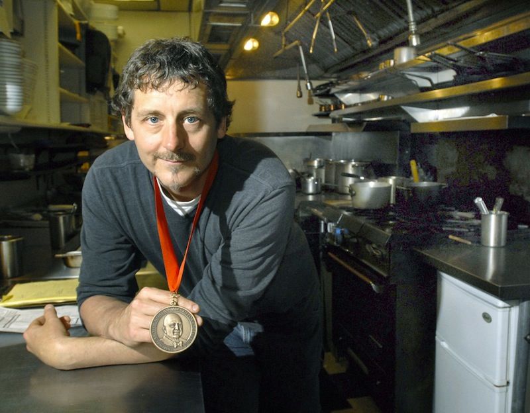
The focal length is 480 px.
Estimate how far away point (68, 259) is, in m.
2.053
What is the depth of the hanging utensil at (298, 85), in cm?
443.0
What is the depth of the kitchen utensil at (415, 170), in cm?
337.3
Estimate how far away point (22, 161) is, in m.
2.617
